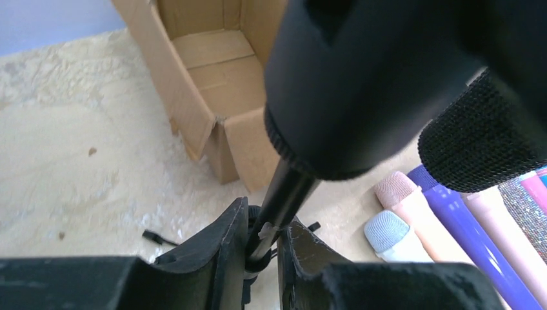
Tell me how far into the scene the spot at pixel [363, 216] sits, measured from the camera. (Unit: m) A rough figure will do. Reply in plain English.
In camera coordinates, the spot at pixel [363, 216] has a depth of 0.34 m.
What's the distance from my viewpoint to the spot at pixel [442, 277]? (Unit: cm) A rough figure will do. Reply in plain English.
Looking through the camera, the spot at pixel [442, 277] is about 3 cm away.
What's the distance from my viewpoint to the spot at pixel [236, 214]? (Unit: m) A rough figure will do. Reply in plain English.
From where the picture was taken, the spot at pixel [236, 214] is about 0.11 m away.
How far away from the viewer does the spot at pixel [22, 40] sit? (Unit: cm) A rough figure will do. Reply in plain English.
The spot at pixel [22, 40] is at a depth of 36 cm.
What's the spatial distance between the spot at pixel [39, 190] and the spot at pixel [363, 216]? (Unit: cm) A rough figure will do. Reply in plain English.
As the crow flies, the spot at pixel [39, 190] to the spot at pixel [363, 216] is 36 cm.
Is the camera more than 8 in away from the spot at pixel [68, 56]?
yes
